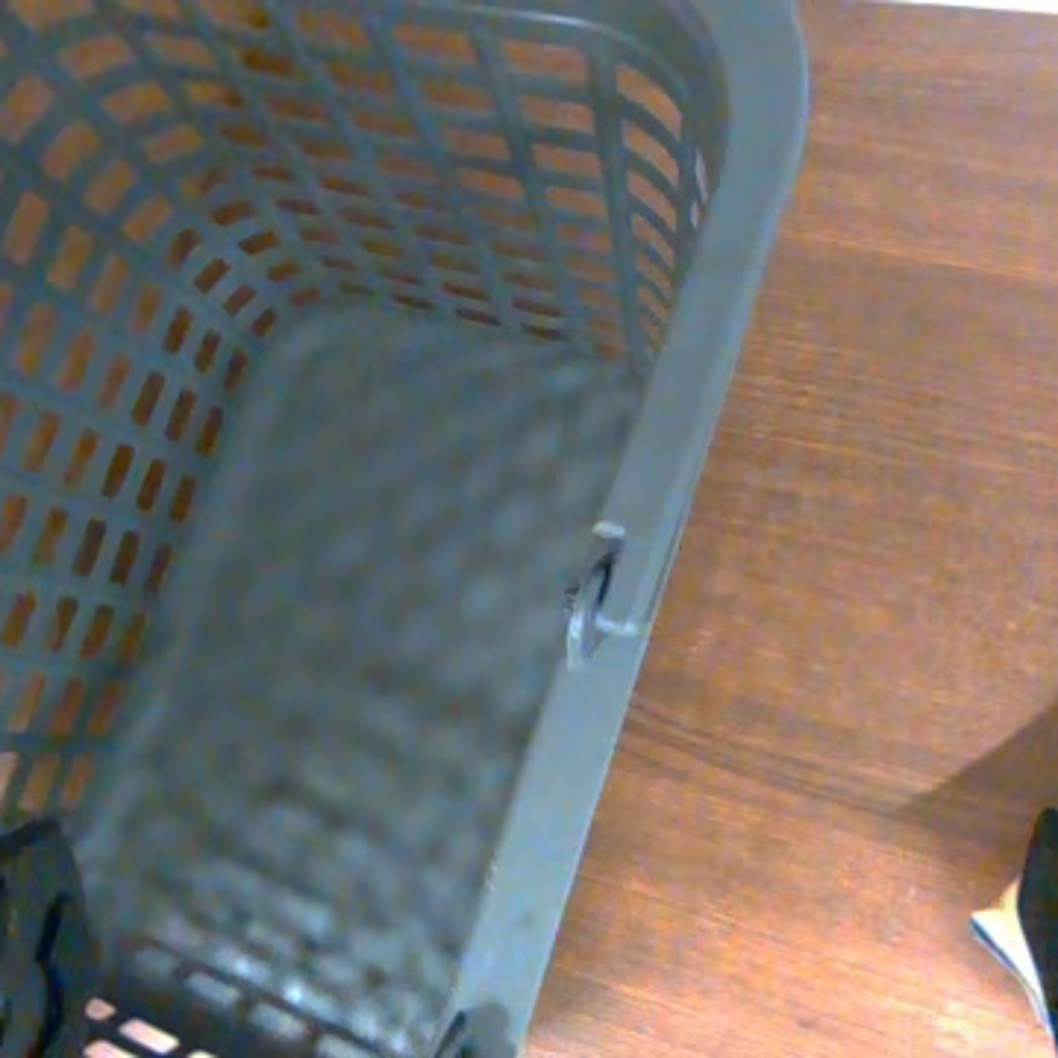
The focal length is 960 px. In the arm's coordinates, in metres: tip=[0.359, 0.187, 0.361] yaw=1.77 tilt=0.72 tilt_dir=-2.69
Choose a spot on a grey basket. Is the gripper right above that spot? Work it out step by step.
Grey basket: pixel (186, 312)
Where the gripper would land: (721, 785)
Offset right in the picture ≈ -0.243 m
Offset up in the picture ≈ 0.217 m
Picture right, in the arm's axes = (cos(yaw), sin(yaw)) = (cos(1.77), sin(1.77)) = (-0.198, 0.980)
Picture up, in the arm's axes = (-sin(yaw), cos(yaw)) = (-0.980, -0.198)
Move = offset right · picture right + offset up · picture up = -0.243 · (-0.198, 0.980) + 0.217 · (-0.980, -0.198) = (-0.165, -0.281) m
New position = tip + move = (0.359, 0.187) + (-0.165, -0.281) = (0.194, -0.094) m
Length of the move = √((-0.165)² + (-0.281)²) = 0.326 m
Lined up (within 0.02 m)? 0.326 ≥ 0.02, so no
